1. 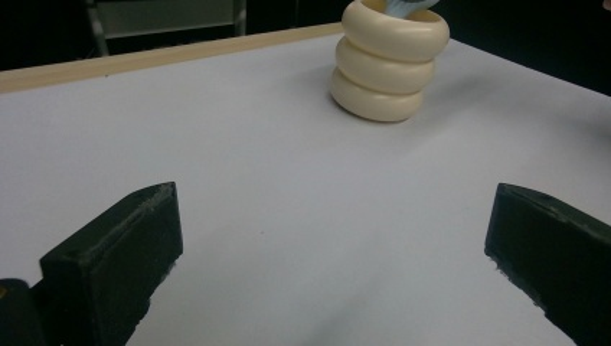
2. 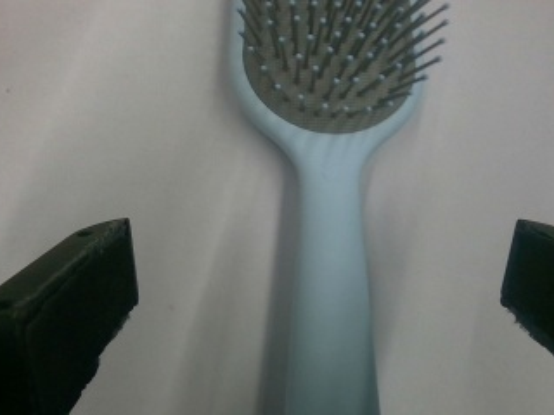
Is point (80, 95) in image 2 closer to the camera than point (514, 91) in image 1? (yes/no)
yes
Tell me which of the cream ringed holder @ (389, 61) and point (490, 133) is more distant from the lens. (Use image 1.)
point (490, 133)
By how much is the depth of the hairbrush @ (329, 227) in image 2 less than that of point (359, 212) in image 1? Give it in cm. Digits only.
10.4
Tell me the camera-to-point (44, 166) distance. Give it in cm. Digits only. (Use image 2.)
13.7
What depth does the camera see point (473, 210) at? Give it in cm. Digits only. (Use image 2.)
14.0
